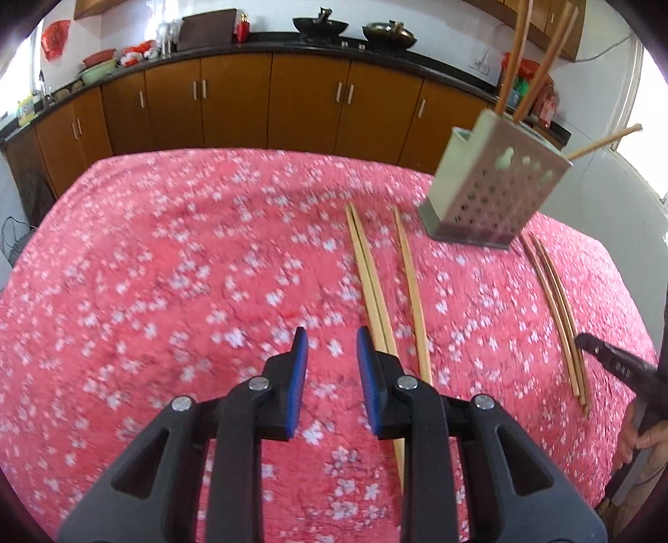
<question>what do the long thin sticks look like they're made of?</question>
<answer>wood or bamboo</answer>
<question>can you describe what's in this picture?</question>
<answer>a robot gripper reaches over a pinkish-red floral tablecloth with several wooden sticks and a holder on it, with kitchen cabinets behind and another gripper at the right.</answer>
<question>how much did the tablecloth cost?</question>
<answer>can't tell from the photo</answer>
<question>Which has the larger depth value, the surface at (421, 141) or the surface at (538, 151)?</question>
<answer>surface at (421, 141)</answer>
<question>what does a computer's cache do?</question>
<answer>it keeps often-used data close at hand so it can be fetched faster.</answer>
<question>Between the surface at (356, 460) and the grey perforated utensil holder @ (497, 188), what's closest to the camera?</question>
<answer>surface at (356, 460)</answer>
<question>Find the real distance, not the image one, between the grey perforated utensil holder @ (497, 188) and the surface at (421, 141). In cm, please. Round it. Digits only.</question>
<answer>132</answer>
